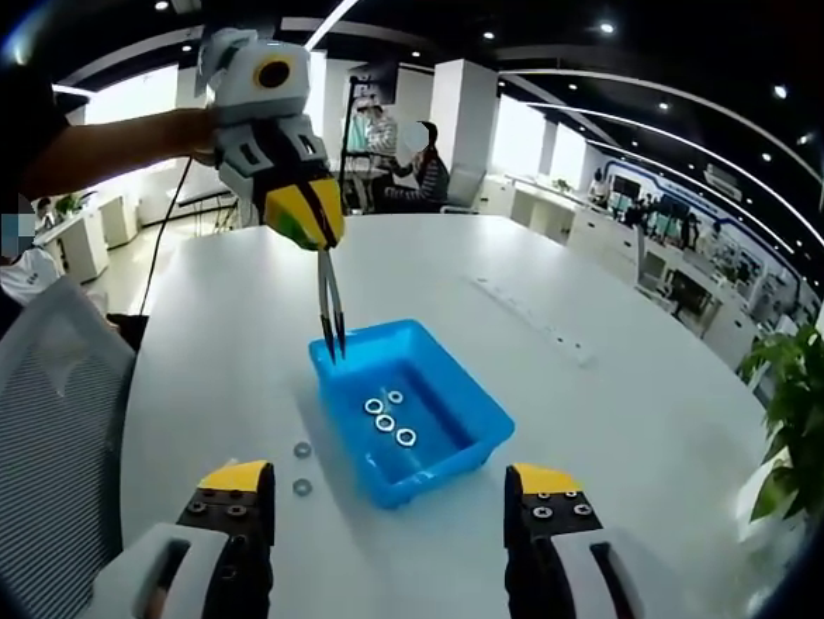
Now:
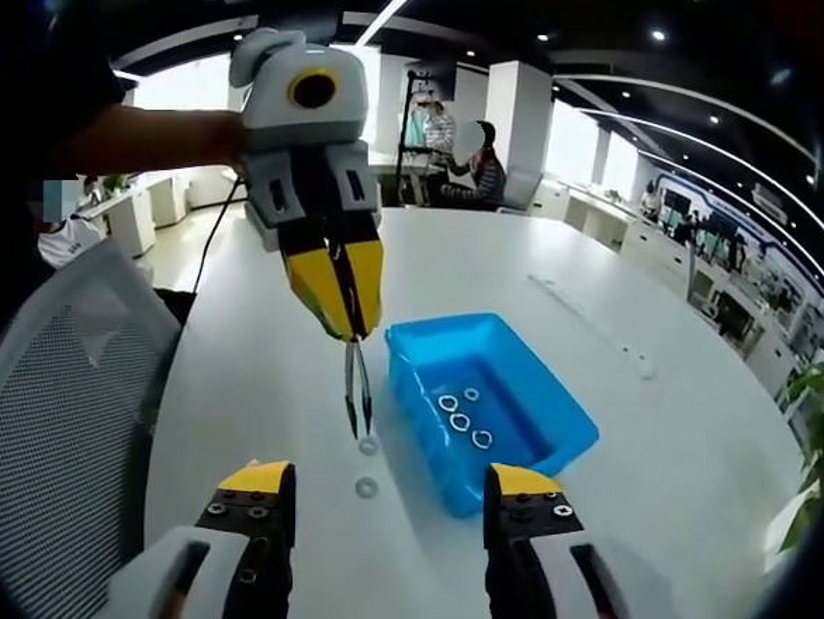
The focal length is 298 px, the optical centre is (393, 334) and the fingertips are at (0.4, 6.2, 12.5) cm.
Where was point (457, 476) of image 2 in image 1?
[383, 471]
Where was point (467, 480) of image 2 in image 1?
[392, 474]
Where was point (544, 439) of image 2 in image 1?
[467, 433]
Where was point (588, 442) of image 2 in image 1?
[506, 434]
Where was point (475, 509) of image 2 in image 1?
[400, 501]
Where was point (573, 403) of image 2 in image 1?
[487, 398]
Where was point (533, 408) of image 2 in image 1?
[455, 405]
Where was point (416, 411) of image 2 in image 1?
[343, 416]
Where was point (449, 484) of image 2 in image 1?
[375, 479]
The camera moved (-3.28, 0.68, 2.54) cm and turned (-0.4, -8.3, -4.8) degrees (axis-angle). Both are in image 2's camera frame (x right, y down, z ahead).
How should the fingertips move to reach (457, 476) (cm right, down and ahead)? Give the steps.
Same point in image 1: (383, 471)
Lens distortion: too large to triangulate
Estimated depth ≈ 15.9 cm
Right of the camera ≈ 3.8 cm
Down from the camera ≈ 8.4 cm
From the fingertips = (right, down, depth) − fingertips = (3.8, 8.4, 15.9) − (0.4, 6.2, 12.5) = (3.4, 2.2, 3.4) cm
Between the fingers? no
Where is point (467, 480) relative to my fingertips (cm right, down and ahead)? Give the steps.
Same point in image 1: (392, 474)
Lens distortion: too large to triangulate
Estimated depth ≈ 15.2 cm
Right of the camera ≈ 4.3 cm
Down from the camera ≈ 8.3 cm
From the fingertips = (right, down, depth) − fingertips = (4.3, 8.3, 15.2) − (0.4, 6.2, 12.5) = (3.9, 2.1, 2.7) cm
Between the fingers? no
